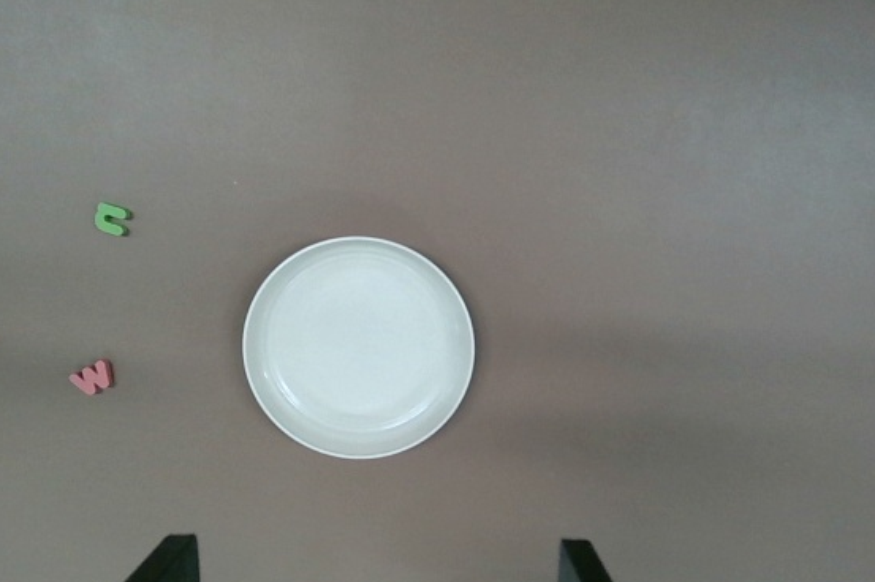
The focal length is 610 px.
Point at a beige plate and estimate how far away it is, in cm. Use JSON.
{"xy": [359, 347], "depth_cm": 54.3}
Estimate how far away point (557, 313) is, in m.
0.55
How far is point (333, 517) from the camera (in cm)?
58.8
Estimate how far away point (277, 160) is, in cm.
51.0
